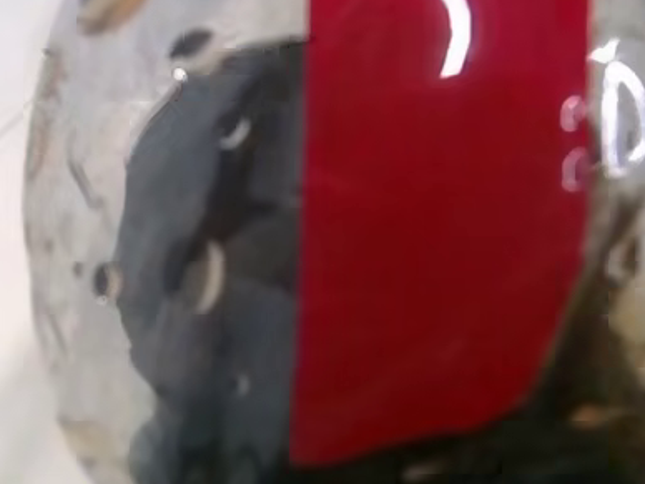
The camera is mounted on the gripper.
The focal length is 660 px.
> How far off is the surface at (298,474) from the surface at (403,92), in millimetres?
around 41 mm
> Could you check if the surface at (489,400) is closer to the camera than 41 mm?
no
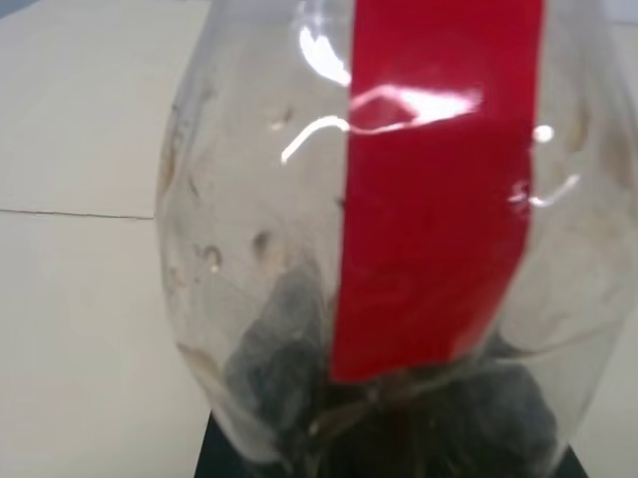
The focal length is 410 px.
> How far off is the surface at (123,283) from the surface at (97,386), in millimetres?
around 47 mm
> Could you check if the surface at (116,189) is closer to the camera than 420 mm?
yes
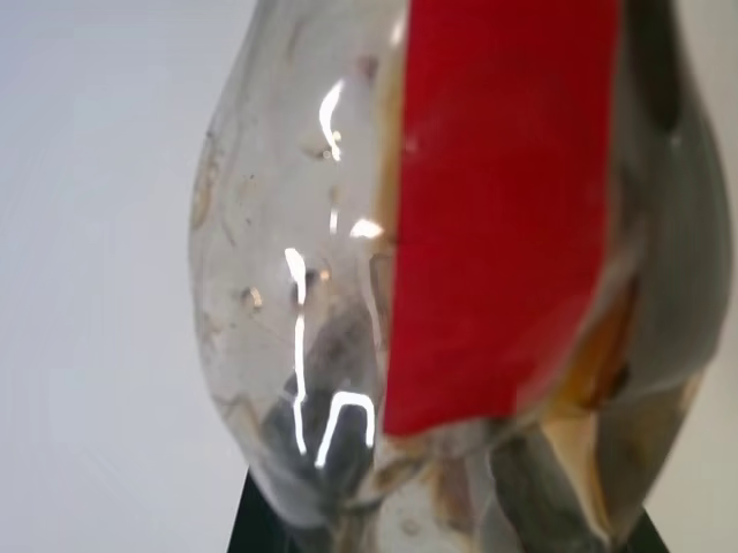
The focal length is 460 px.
> Could you check if the surface at (714,368) is closer to the camera than 430 mm?
yes
